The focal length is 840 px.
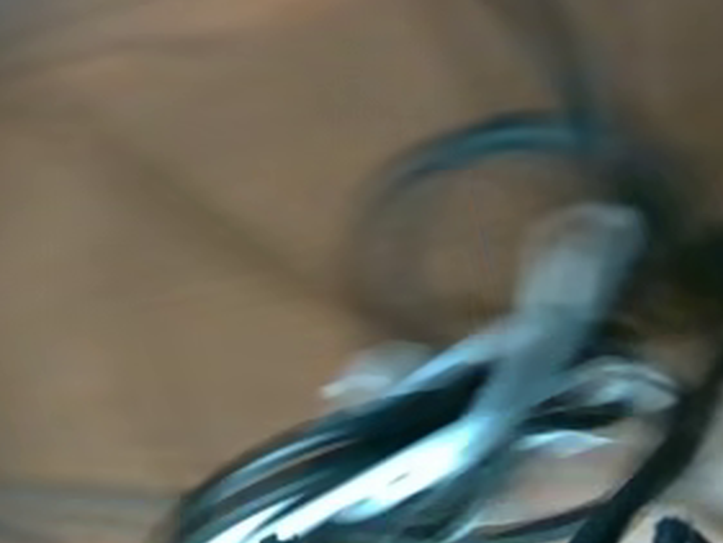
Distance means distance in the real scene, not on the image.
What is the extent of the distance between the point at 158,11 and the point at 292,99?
76 millimetres

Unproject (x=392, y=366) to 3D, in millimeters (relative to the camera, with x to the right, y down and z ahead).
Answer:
(10, 28, 241)

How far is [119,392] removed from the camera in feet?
1.052

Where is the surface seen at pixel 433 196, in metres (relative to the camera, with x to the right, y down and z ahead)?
(0.021, -0.021, 0.233)

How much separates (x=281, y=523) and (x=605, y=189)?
4.70 inches

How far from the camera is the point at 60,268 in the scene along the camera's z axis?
0.346 metres

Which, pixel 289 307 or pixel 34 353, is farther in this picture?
pixel 34 353

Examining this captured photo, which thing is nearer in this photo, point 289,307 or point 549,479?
point 549,479

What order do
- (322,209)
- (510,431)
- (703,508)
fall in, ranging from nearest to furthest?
1. (703,508)
2. (510,431)
3. (322,209)

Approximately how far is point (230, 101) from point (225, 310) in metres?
0.069

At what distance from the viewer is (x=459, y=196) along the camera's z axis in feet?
0.746

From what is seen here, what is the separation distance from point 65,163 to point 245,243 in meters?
0.106

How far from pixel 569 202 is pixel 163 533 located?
19.2 cm

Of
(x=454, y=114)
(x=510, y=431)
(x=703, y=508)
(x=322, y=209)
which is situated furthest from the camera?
(x=322, y=209)

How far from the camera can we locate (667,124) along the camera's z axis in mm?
190

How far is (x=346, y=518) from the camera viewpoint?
218 millimetres

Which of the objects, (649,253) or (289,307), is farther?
(289,307)

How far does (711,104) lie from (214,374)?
0.181 metres

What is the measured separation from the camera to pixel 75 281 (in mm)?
339

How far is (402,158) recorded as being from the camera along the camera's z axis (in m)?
0.240

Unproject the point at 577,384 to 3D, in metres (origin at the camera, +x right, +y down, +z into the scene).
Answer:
(0.054, 0.028, 0.202)

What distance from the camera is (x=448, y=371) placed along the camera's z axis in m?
0.218

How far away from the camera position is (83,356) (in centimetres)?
33.5
